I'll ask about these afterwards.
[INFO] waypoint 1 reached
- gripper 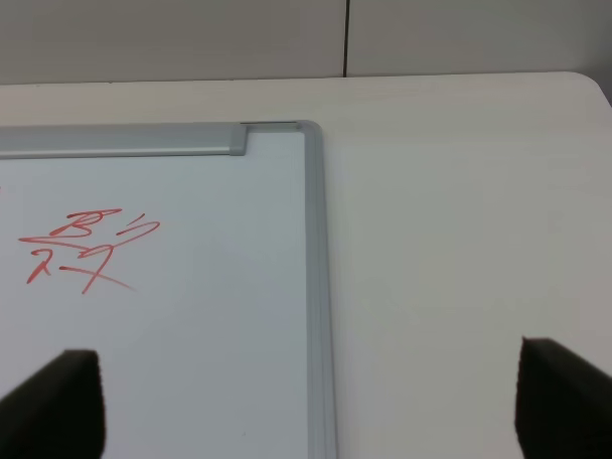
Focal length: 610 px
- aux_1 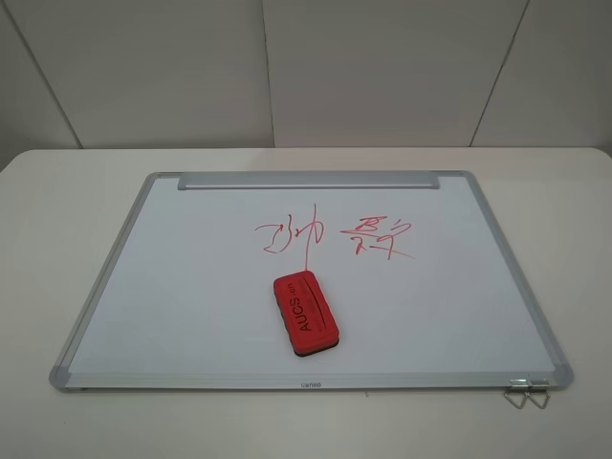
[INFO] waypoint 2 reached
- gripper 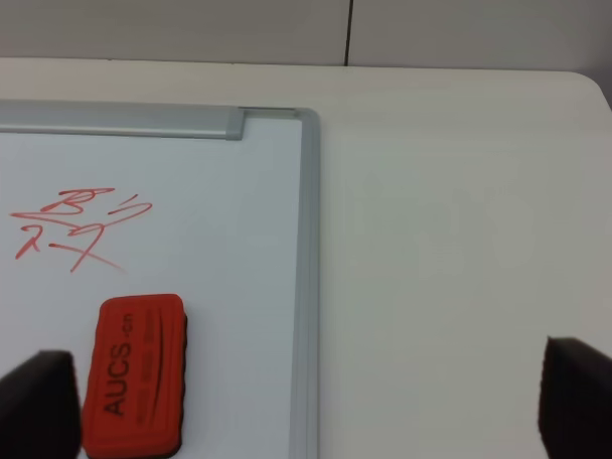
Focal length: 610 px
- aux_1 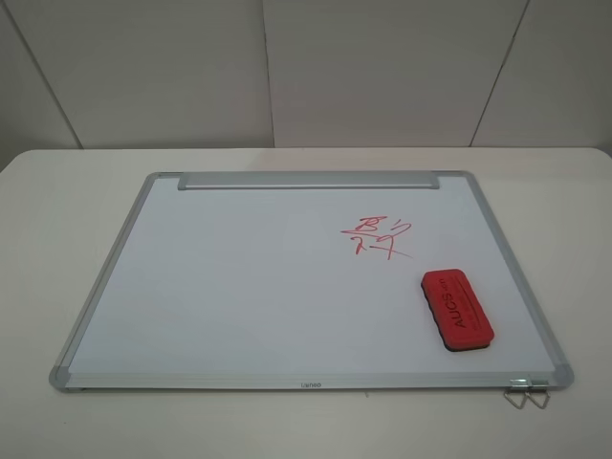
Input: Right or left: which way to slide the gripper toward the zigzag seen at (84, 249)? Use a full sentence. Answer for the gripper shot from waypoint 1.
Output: To grasp the zigzag seen at (84, 249), the jaws have to slide left.
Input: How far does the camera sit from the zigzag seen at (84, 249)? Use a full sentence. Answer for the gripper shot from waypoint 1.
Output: Measured from the camera, the zigzag seen at (84, 249) is 19.9 inches away.
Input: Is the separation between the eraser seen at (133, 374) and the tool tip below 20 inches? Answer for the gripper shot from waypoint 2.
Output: yes
